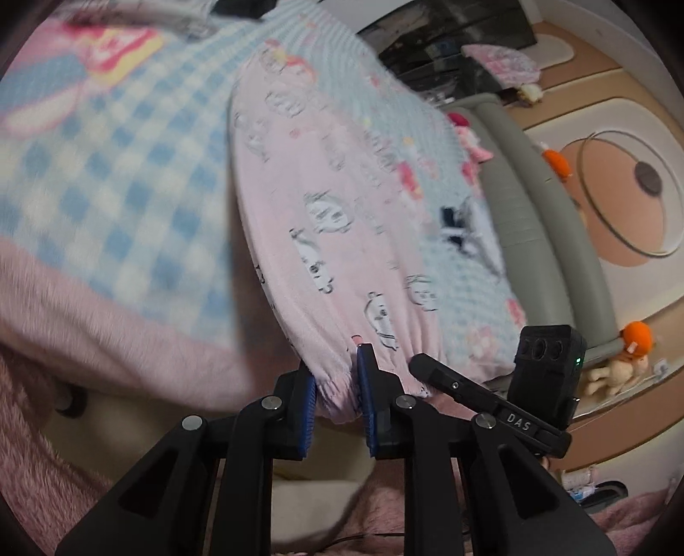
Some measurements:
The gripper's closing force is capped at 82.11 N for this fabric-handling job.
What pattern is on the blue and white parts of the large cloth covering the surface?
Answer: It has a checked, gingham-like pattern.
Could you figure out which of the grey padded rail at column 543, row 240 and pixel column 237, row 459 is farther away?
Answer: grey padded rail at column 543, row 240
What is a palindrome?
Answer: A palindrome is a word or phrase that reads the same forwards and backwards.
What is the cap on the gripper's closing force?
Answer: 82.11 N
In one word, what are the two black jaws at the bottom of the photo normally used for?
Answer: Gripping
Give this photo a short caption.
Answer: Gripper holding pink printed fabric
